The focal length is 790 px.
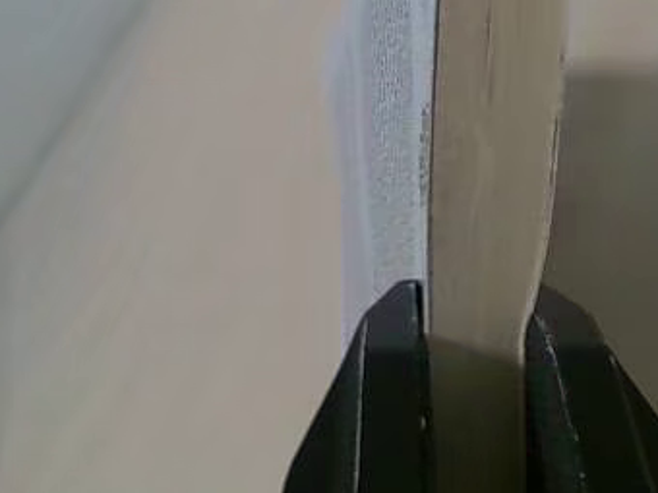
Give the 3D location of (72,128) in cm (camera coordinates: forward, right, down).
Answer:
(103.2, -32.7, -15.3)

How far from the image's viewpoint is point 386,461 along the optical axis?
2.80 inches

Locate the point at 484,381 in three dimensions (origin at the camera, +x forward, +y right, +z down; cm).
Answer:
(8.3, 1.7, 1.4)

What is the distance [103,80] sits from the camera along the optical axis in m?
0.982

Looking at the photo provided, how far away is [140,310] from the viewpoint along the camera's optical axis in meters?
0.515

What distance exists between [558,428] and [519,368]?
0.011 metres

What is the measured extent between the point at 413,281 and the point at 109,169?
0.723 m

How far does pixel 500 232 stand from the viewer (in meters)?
0.087

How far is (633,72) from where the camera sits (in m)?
0.206

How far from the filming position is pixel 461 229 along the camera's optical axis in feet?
0.284

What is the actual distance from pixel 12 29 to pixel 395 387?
975 millimetres

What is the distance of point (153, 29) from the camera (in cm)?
89.7

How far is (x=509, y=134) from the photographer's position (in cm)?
8.9

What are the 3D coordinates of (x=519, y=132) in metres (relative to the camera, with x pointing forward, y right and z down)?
(0.089, 0.022, -0.013)

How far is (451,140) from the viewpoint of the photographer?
8.8 centimetres
